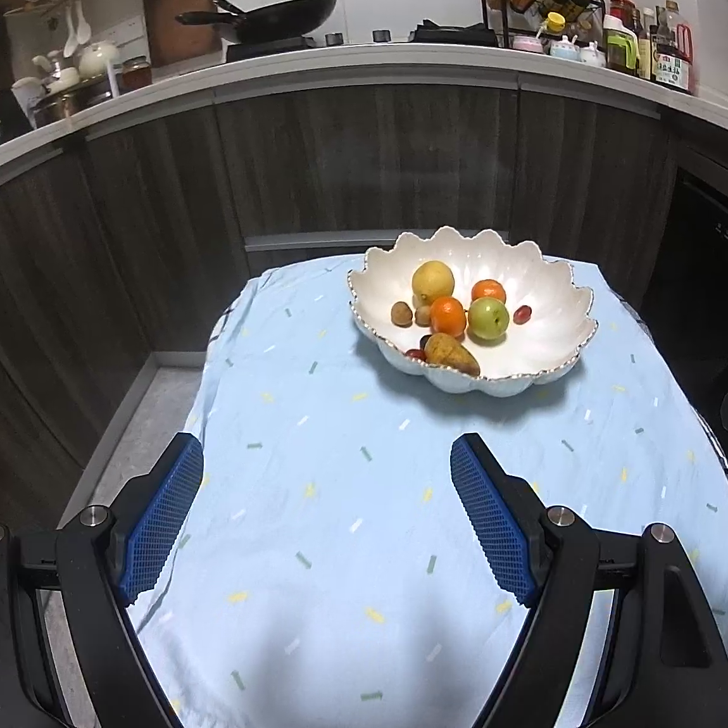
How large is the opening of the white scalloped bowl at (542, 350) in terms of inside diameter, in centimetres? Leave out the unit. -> 26.8
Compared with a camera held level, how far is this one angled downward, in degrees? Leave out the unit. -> 44
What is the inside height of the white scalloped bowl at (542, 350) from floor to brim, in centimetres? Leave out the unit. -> 6.0
